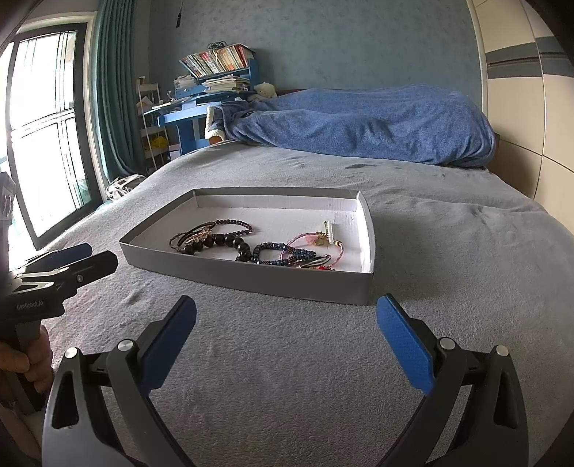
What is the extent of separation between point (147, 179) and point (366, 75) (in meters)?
1.635

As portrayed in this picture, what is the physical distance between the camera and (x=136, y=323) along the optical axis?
0.163 metres

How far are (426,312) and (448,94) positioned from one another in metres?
1.152

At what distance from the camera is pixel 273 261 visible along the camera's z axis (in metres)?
0.231

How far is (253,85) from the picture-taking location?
4.749 feet

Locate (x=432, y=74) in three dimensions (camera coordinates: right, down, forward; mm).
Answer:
(1130, -1235, 1141)

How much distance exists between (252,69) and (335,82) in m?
0.646

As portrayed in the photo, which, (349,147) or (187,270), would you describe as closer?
(187,270)

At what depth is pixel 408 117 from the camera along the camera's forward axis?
2.623ft

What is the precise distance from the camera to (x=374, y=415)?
0.096 m

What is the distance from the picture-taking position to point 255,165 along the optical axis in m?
0.655

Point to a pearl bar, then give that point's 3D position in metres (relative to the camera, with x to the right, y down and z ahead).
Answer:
(321,238), at (0.041, 0.007, 0.269)

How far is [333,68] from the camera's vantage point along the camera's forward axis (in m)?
1.363

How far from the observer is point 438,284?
0.191 meters

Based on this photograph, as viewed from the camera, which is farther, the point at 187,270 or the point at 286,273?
the point at 187,270

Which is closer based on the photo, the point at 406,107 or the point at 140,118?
the point at 406,107

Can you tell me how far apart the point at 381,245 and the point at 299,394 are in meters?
0.202

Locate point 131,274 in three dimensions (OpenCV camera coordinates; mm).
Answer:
(-194, 51, 229)
